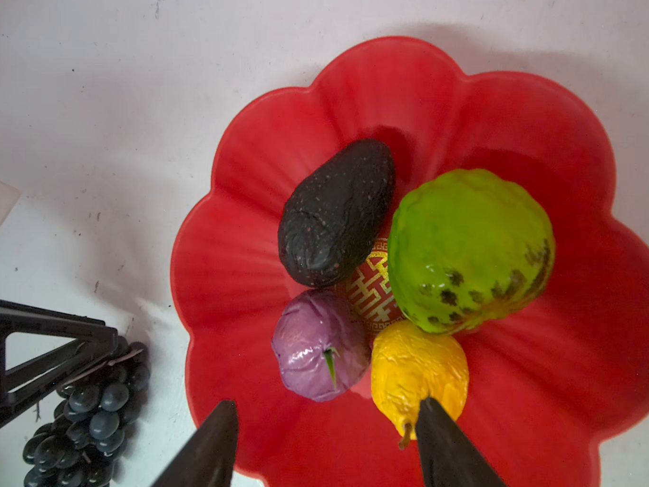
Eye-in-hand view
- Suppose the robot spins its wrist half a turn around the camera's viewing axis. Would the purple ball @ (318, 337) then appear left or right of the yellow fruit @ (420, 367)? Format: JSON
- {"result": "right"}
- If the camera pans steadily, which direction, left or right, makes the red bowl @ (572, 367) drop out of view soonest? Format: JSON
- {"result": "left"}
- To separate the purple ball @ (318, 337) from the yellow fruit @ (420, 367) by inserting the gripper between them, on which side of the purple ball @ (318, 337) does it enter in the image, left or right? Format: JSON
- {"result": "right"}
